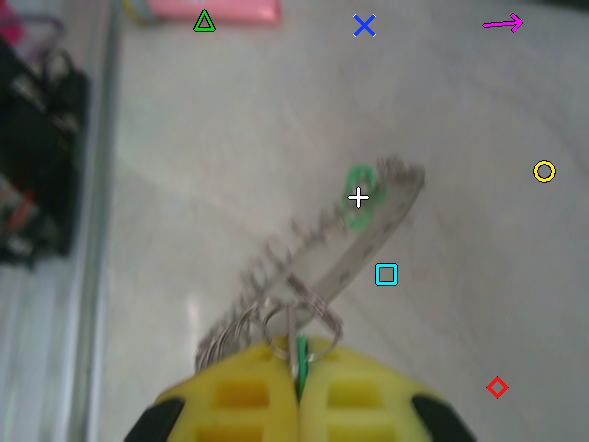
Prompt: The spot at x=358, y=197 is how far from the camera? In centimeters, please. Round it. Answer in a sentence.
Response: The depth is 27 cm.

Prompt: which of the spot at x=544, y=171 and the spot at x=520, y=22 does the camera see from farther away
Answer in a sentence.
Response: My answer is the spot at x=520, y=22.

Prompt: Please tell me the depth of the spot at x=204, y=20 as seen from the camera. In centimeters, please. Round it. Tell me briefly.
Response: Depth: 38 cm.

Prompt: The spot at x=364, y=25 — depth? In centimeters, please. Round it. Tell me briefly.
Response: 34 cm, roughly.

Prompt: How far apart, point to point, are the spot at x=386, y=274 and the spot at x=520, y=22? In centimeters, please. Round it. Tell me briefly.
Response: Roughly 26 cm in a straight line.

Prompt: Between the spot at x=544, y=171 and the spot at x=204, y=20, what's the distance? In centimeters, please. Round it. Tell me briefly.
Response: Estimated: 34 cm.

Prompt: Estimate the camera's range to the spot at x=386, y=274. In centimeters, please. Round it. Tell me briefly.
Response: Somewhere near 24 cm.

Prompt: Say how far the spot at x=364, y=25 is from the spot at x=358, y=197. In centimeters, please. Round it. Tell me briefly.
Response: About 18 cm apart.

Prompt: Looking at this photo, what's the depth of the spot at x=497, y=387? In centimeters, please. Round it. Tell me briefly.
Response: Maybe 20 cm.

